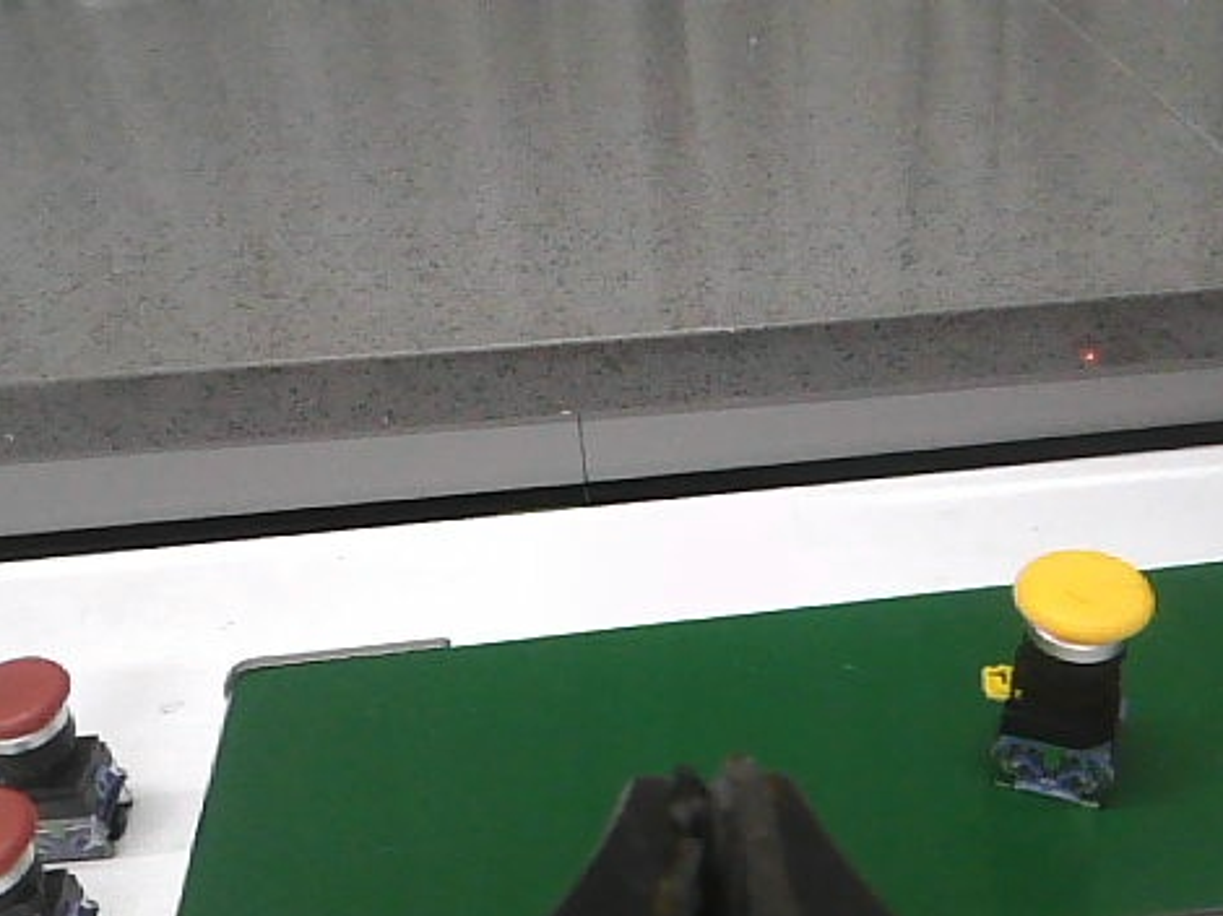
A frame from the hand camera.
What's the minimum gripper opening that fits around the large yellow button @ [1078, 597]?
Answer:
38 mm.
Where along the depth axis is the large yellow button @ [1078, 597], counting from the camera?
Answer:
371 mm.
